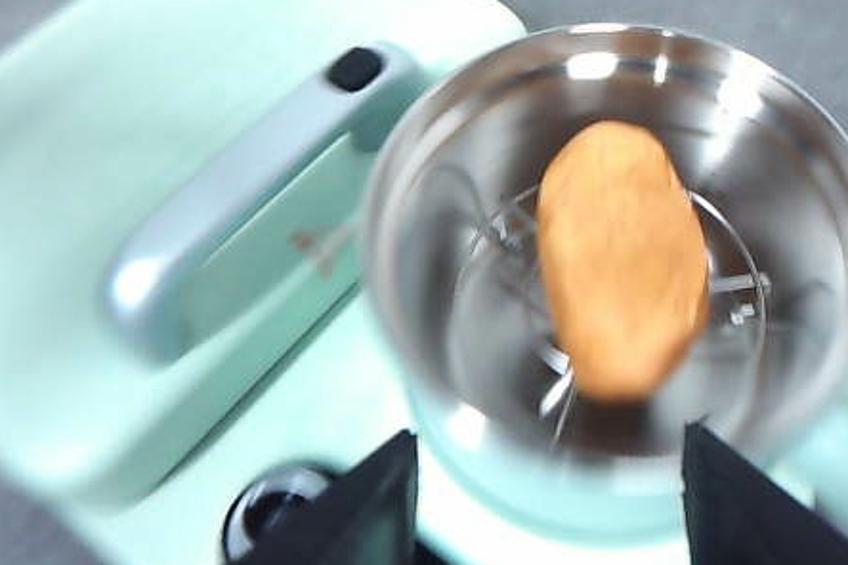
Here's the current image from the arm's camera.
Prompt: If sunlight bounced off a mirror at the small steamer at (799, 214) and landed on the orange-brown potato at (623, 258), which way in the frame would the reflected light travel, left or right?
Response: left

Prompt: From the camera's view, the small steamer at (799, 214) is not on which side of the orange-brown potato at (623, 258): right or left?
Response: left

